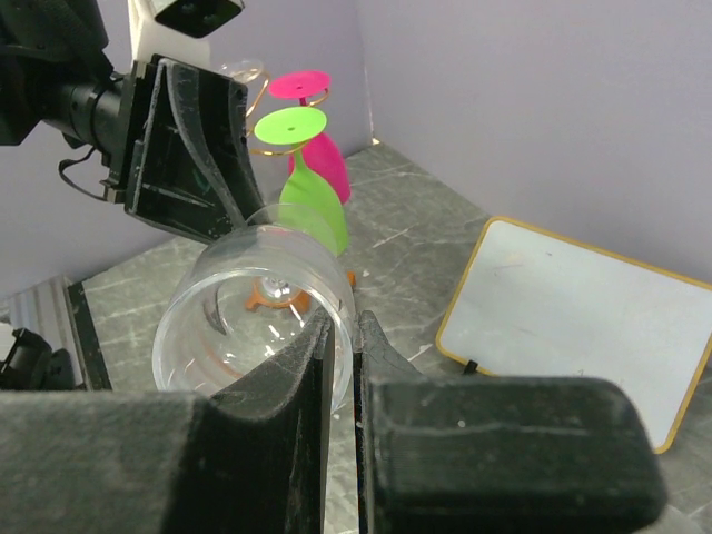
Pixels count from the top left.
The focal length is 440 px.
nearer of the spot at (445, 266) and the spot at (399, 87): spot at (445, 266)
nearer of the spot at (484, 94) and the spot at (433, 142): spot at (484, 94)
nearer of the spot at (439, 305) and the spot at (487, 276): spot at (487, 276)
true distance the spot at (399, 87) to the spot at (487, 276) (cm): 47
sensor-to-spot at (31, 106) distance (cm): 30
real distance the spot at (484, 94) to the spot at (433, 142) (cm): 19
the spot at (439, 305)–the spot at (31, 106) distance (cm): 56
